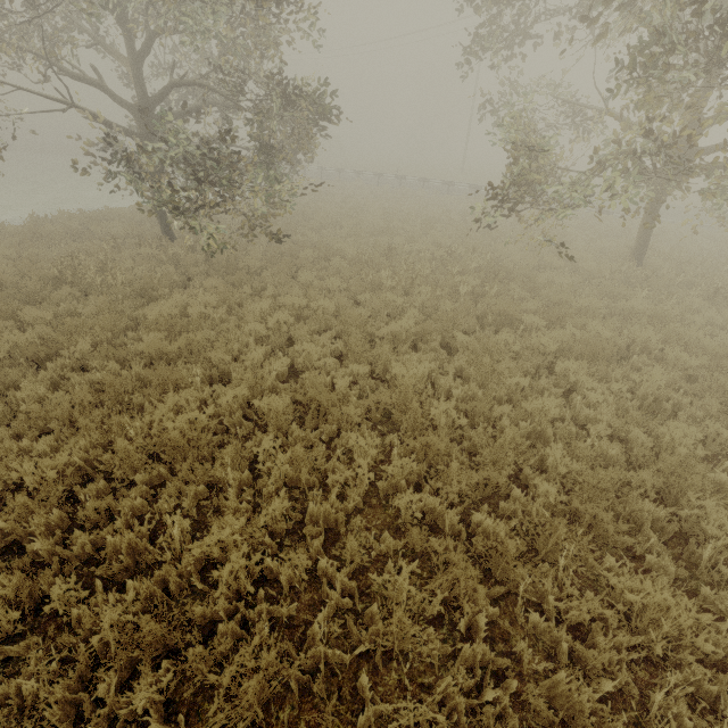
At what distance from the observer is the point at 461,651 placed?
131 inches

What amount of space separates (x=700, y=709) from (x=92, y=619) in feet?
16.8

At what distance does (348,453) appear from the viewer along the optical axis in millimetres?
5316

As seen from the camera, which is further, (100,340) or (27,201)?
(27,201)

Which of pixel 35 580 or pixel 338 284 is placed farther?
pixel 338 284

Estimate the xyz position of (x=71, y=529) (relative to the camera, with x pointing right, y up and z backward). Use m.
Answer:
(-3.38, -1.91, -4.20)

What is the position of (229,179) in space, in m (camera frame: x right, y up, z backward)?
(-3.11, 4.26, -8.40)

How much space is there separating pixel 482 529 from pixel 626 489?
69.9 inches

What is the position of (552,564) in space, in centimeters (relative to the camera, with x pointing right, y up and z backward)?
(204, -217, -394)

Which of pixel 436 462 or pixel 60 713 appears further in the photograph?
pixel 436 462

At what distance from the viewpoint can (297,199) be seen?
66.8 ft

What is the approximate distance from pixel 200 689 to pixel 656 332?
9.47 m

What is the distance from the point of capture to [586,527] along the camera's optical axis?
161 inches

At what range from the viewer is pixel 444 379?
661 cm

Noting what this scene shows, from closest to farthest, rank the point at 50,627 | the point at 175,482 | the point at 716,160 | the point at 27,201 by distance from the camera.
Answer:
the point at 50,627 → the point at 175,482 → the point at 716,160 → the point at 27,201

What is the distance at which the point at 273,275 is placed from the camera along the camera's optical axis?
10.8 m

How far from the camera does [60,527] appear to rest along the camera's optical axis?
163 inches

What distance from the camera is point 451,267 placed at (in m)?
10.8

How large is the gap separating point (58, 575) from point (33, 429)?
2.33 metres

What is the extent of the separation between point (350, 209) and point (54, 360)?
14.7 metres

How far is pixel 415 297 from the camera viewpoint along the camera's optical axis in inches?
378

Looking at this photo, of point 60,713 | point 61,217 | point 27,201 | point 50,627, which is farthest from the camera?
point 27,201
